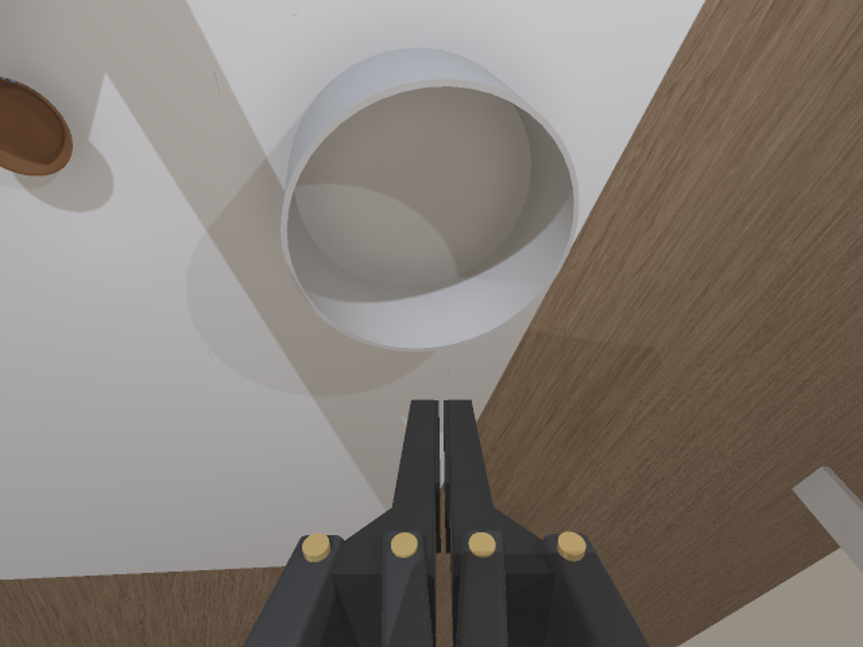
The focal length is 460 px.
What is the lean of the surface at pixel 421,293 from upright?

1 deg

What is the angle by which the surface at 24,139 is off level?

0 deg

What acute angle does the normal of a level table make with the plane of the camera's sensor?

49 deg

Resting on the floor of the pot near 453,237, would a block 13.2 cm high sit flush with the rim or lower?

no

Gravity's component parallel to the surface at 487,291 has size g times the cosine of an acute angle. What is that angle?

0 deg

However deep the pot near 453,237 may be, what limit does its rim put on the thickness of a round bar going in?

17.2 cm

